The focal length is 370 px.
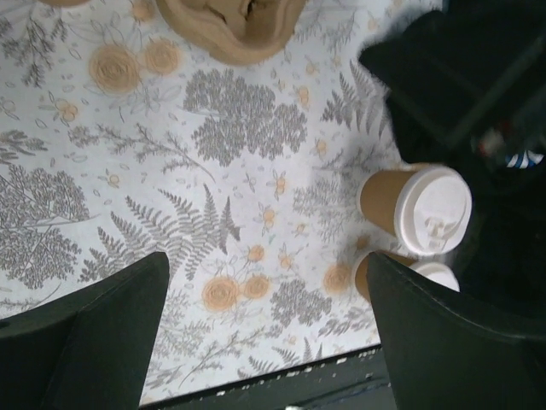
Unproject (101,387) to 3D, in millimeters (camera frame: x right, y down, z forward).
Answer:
(-43, 46, 91)

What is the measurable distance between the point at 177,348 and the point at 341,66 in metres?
0.347

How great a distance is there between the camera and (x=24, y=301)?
0.320 meters

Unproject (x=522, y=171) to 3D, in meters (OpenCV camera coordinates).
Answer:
(0.288, -0.039, 0.418)

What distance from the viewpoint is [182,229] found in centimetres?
36.2

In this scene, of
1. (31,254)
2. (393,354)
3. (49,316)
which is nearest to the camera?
(49,316)

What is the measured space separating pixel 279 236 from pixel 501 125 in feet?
0.876

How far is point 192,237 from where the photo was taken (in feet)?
1.206

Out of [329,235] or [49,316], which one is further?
[329,235]

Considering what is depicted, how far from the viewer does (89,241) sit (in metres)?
0.331

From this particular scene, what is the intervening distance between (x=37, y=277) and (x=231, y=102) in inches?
9.29

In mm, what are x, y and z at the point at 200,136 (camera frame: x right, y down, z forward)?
(-69, -65, 349)

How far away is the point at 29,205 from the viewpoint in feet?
1.006

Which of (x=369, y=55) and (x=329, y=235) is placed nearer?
(x=369, y=55)

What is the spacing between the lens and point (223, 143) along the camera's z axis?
1.178 ft

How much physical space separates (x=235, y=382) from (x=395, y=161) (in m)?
0.325

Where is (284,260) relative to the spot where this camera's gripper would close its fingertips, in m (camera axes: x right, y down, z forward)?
(0.015, 0.043, 0.266)

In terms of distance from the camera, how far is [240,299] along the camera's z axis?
403mm

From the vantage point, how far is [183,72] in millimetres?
332

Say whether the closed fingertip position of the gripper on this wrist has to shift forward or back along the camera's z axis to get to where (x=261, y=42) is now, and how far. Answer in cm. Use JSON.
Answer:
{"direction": "forward", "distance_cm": 13.3}

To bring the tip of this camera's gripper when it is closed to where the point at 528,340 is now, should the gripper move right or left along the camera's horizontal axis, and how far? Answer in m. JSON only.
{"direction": "right", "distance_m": 0.041}

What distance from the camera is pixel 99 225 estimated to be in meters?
0.331

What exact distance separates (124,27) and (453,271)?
1.674 feet

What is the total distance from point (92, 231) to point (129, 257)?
0.041m

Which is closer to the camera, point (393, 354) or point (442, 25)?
point (393, 354)

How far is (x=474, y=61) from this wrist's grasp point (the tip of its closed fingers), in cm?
13.1

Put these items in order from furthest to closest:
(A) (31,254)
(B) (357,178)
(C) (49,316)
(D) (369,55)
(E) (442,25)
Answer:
1. (B) (357,178)
2. (A) (31,254)
3. (D) (369,55)
4. (E) (442,25)
5. (C) (49,316)
